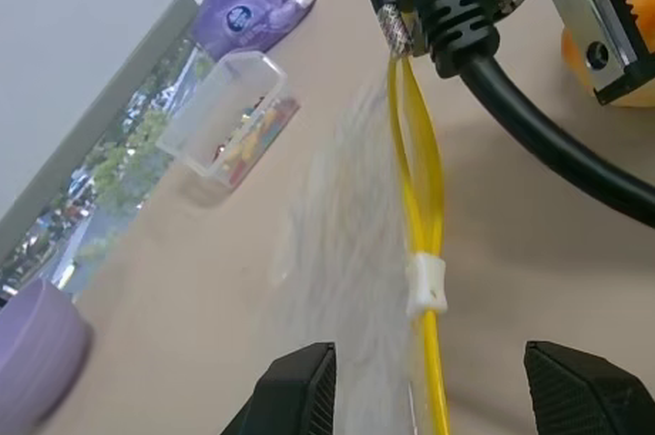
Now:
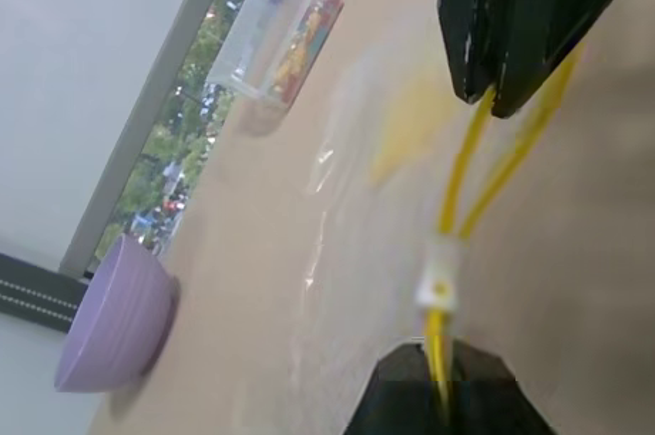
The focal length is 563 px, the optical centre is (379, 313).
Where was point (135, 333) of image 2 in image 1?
[44, 381]
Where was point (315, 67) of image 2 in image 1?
[265, 159]
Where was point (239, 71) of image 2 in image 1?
[192, 146]
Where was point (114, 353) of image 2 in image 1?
[17, 399]
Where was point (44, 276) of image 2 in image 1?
out of view
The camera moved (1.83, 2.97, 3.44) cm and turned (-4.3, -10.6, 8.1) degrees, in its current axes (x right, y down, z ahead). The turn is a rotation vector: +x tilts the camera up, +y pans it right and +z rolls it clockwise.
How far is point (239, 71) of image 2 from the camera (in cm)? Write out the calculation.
Match in image 1: (192, 146)
Lens distortion: small
With the camera's turn undone = (192, 146) rotated by (4.3, 10.6, -8.1) degrees = (275, 128)
Shift in y = 128 - 71 = 57 px
Pixels from centre = 128 - 313 = -185 px
Depth = (focal length * move down - pixels from centre * move ahead) / shift = (563 * 2.97 - (-185) * 3.44) / 57 = (1672.11 - (-636.4)) / 57 = 2308.51 / 57 = 40.5 cm
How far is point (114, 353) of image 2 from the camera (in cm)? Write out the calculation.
Match in image 1: (17, 399)
Lens distortion: too large to triangulate
Depth ≈ 37.8 cm
